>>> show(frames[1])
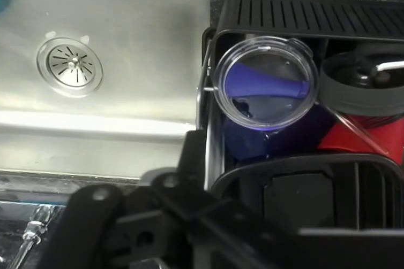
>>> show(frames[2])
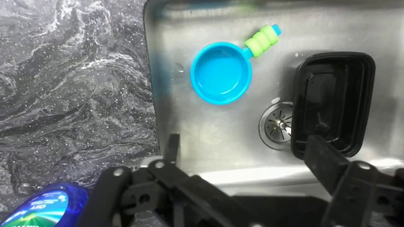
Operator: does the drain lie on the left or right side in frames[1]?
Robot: left
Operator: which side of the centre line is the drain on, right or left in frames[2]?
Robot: right
